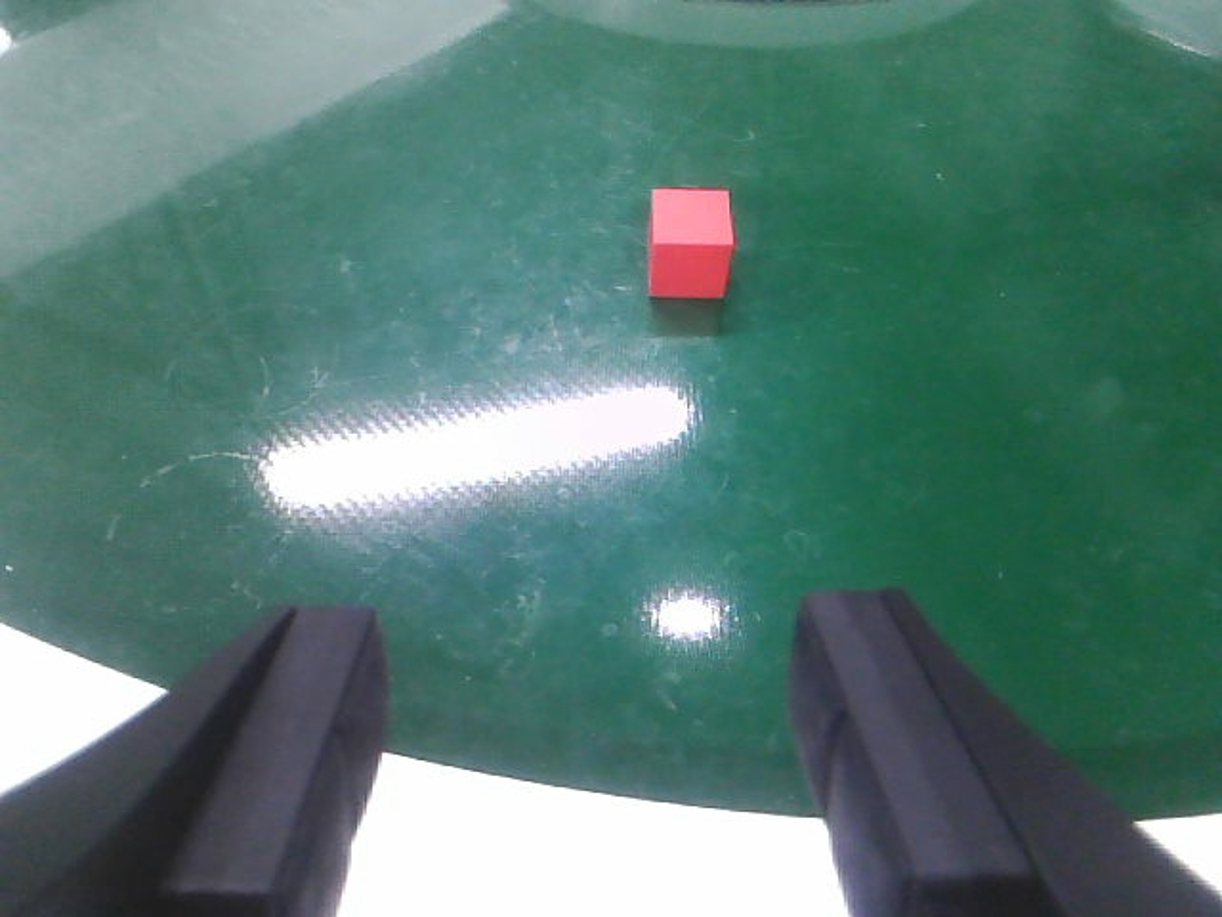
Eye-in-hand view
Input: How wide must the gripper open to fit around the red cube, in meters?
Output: ~0.036 metres
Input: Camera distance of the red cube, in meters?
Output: ~0.415 metres
